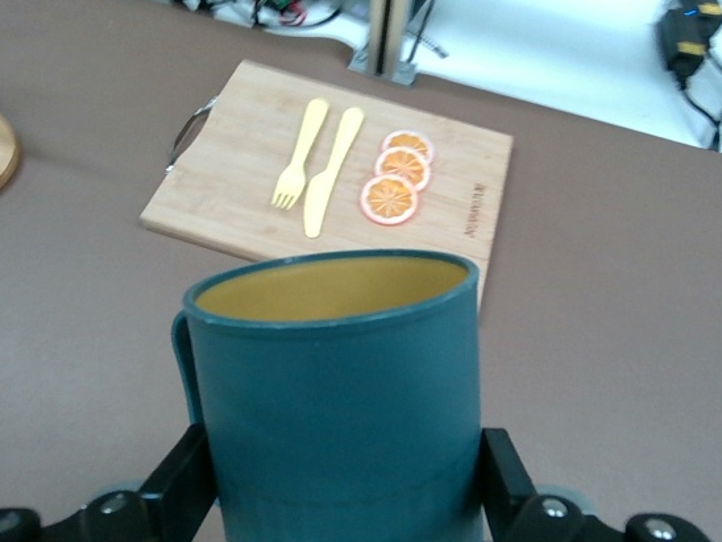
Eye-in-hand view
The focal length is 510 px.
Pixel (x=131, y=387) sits 42.0 cm from the camera.
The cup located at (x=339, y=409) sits 10.6 cm from the camera.
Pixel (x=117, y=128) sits 55.6 cm from the camera.
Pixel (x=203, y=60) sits 61.9 cm from the camera.
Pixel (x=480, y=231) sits 50.1 cm from the camera.
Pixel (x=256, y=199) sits 50.1 cm from the camera.
